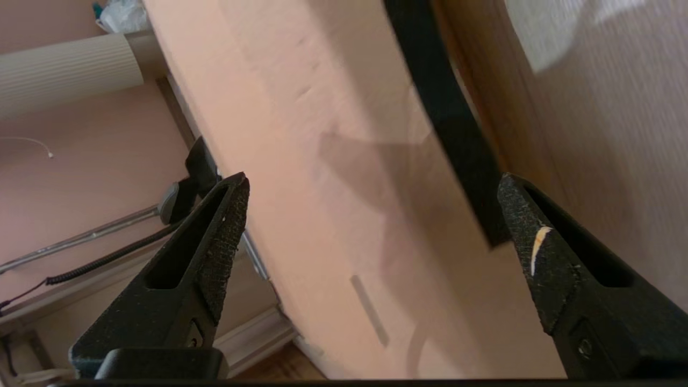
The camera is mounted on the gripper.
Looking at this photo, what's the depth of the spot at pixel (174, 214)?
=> 1304 mm
